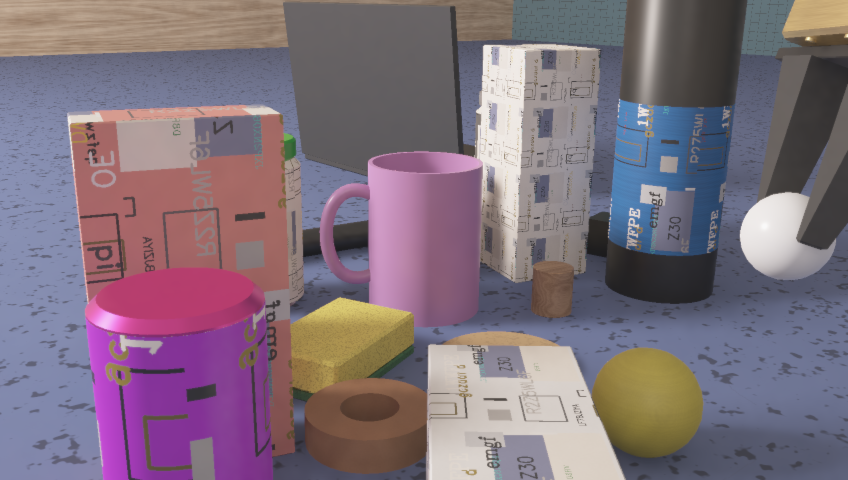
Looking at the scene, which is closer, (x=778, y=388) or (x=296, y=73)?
(x=778, y=388)

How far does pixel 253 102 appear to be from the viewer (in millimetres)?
1835

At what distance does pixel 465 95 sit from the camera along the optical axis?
2.02m

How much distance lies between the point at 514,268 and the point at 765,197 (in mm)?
318

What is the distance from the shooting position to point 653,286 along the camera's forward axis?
653mm

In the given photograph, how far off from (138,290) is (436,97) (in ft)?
2.18

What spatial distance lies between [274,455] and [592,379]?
0.21m

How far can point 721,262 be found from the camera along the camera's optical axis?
0.76 meters

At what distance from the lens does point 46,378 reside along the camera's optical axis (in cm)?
51.4

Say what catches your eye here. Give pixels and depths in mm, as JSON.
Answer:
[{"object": "laptop", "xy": [374, 80], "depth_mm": 1024}, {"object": "sponge", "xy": [347, 344], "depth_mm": 497}]

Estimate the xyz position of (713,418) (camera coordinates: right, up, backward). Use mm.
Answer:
(167, -103, -476)

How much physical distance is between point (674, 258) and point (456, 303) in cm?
17.9

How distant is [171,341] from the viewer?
28.6 cm

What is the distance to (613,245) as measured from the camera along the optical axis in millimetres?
676

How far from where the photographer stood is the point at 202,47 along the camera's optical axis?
3.52 m

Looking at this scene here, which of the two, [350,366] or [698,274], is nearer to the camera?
[350,366]

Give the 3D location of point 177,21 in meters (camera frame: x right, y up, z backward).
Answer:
(-1.022, 0.906, -3.421)

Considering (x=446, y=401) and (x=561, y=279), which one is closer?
(x=446, y=401)
